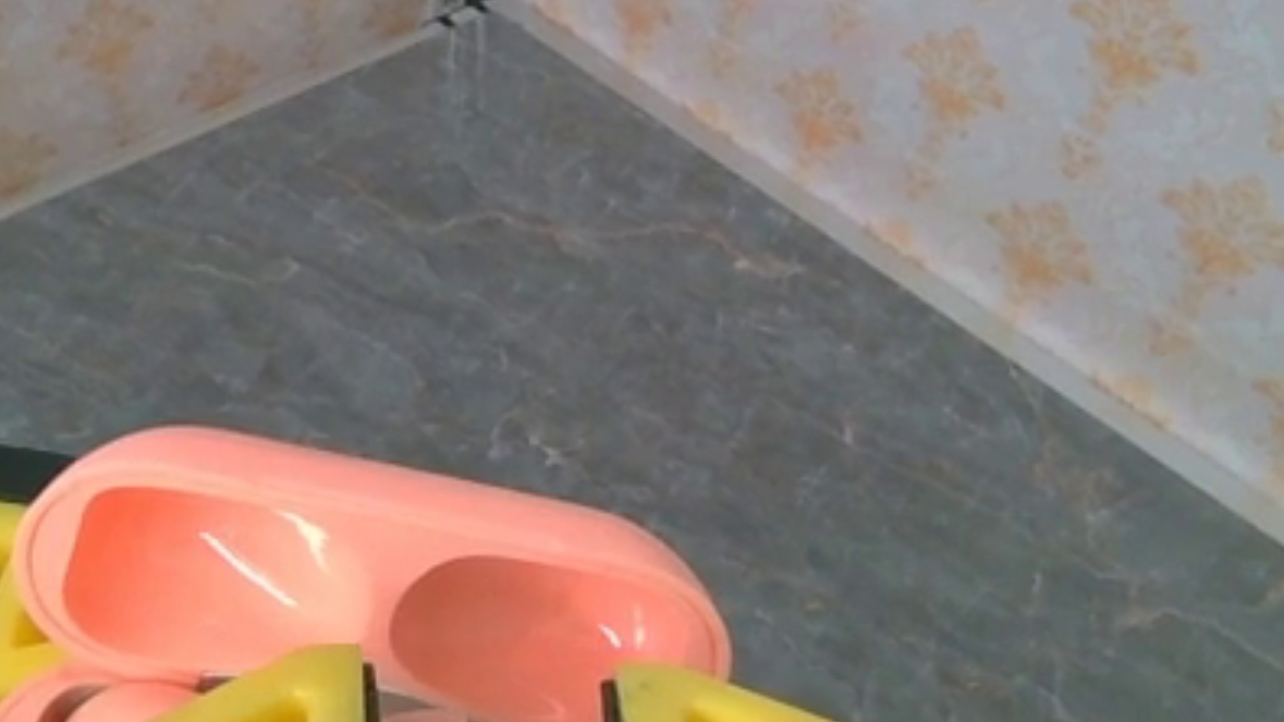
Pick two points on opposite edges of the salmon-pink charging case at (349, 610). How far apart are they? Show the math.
Real size ≈ 5.6 cm
Edges: (26, 612), (712, 609)
Size in the image = √((712 - 26)² + (612 - 609)²) = 686 px
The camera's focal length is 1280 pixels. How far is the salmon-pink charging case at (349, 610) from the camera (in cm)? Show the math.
Distance from the camera = focal length · real size / size in the image = 1280 · 5.6 / 686 = 10.4 cm
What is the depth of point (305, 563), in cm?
10.7
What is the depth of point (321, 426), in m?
0.578
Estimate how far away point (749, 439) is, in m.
0.582
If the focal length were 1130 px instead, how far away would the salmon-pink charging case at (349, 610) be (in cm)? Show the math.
Distance from the camera = focal length · real size / size in the image = 1130 · 5.6 / 686 = 9.2 cm
